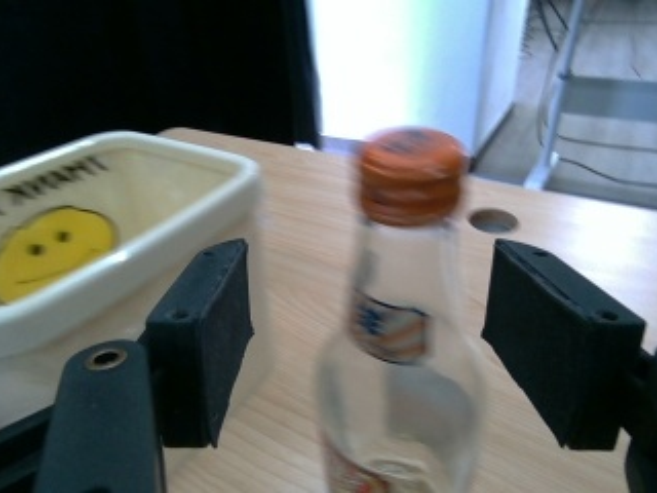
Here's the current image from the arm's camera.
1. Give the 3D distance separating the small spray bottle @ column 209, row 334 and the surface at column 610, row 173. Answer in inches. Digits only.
Can't see any small spray bottle
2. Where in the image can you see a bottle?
column 403, row 317
